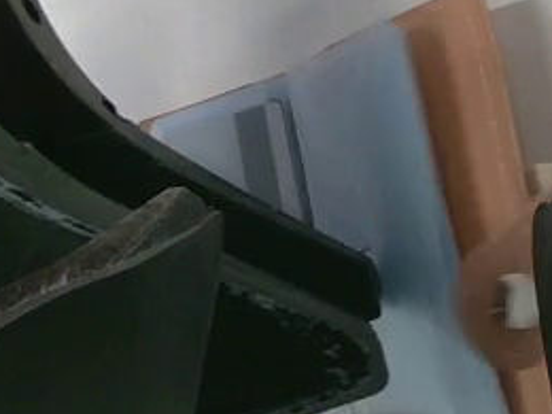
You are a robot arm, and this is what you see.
Query: Let me know the depth of the point at (247, 412).
Result: 7.4 inches.
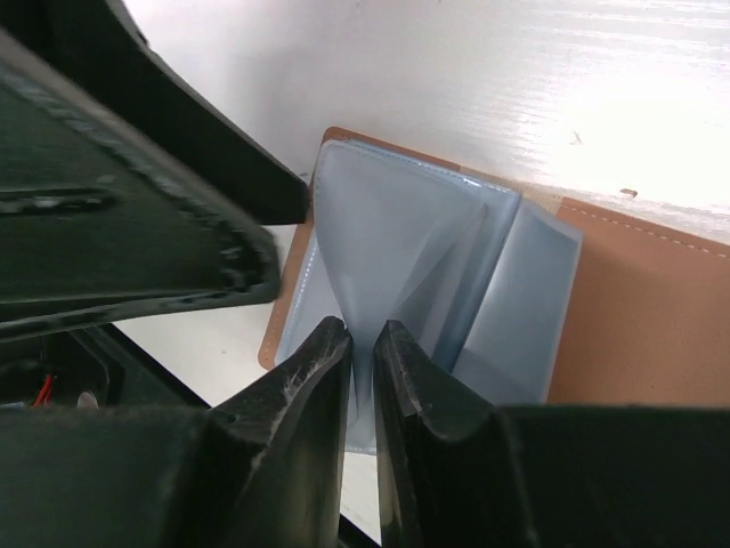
Query: Let me know the depth of the point at (98, 481).
Result: 1.2 inches.
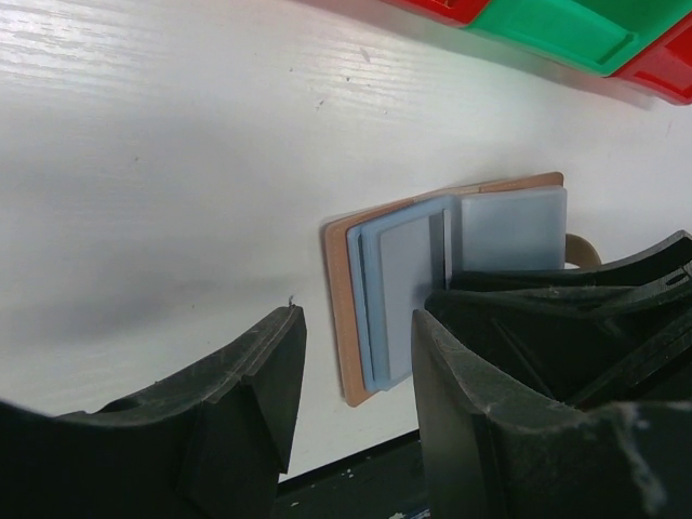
Query: Let me know the depth of the point at (630, 236).
Result: 15.7 inches.
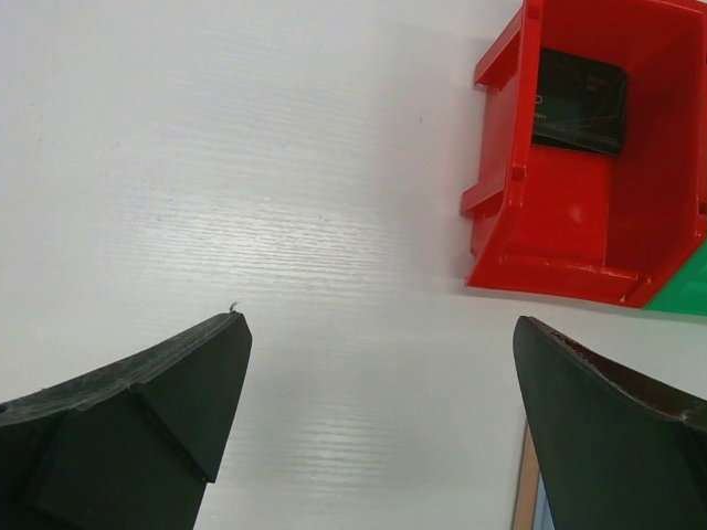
Query: Let me know the depth of the point at (384, 176).
Result: 12.1 inches.
